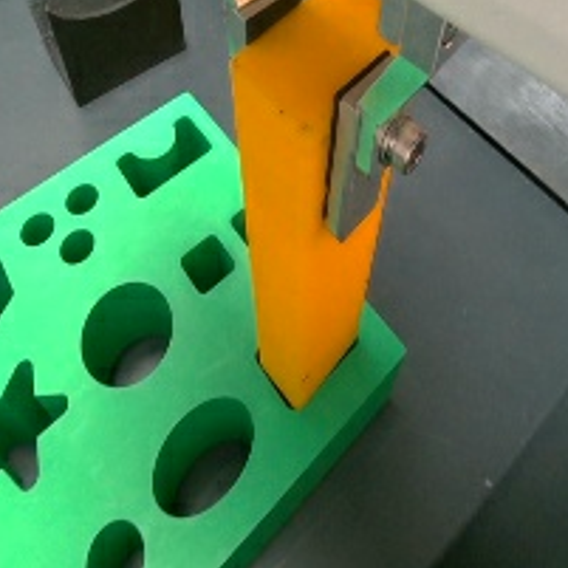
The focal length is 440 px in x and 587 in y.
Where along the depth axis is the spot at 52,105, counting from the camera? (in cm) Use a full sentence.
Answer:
The estimated depth of the spot at 52,105 from the camera is 41.6 cm.
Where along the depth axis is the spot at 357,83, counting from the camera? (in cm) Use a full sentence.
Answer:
The estimated depth of the spot at 357,83 from the camera is 11.7 cm.
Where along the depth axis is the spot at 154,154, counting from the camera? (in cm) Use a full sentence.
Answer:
The estimated depth of the spot at 154,154 from the camera is 32.2 cm.
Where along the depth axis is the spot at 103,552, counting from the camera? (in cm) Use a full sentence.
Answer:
The estimated depth of the spot at 103,552 from the camera is 22.0 cm.
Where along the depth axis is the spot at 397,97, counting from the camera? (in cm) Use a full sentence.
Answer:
The estimated depth of the spot at 397,97 from the camera is 10.9 cm.
